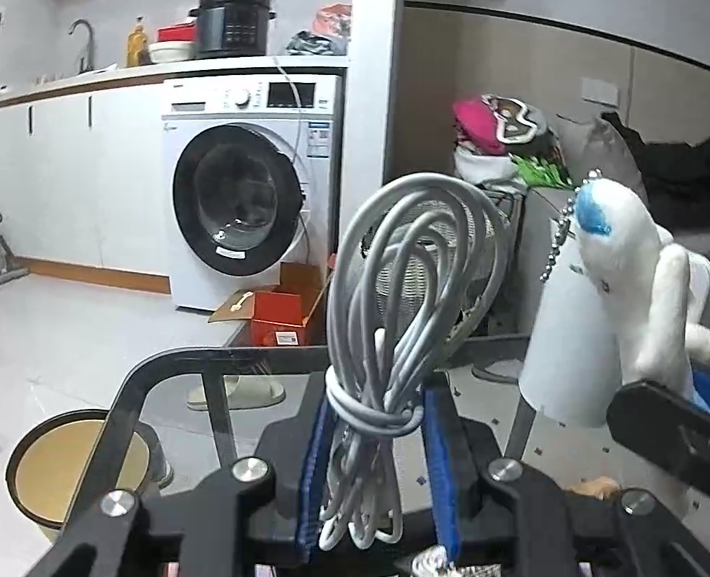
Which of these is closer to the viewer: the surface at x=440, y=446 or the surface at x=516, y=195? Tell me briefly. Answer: Pretty sure it's the surface at x=440, y=446.
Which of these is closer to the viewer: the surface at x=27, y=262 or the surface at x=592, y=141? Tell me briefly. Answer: Pretty sure it's the surface at x=592, y=141.
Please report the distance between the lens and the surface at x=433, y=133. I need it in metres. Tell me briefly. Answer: The surface at x=433, y=133 sits about 1.73 meters away.
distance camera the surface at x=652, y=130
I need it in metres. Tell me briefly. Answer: Approximately 1.58 meters.
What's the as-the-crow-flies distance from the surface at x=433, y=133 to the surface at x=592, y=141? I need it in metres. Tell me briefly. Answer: Around 0.75 meters.
